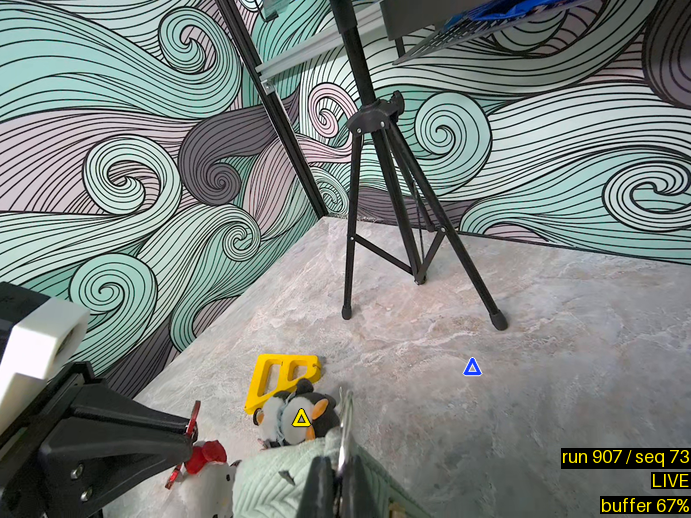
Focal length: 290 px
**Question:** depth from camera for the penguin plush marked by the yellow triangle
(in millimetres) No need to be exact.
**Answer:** 343mm

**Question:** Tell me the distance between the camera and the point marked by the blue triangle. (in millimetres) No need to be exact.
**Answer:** 397mm

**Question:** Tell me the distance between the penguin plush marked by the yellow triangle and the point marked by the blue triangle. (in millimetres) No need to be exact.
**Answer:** 231mm

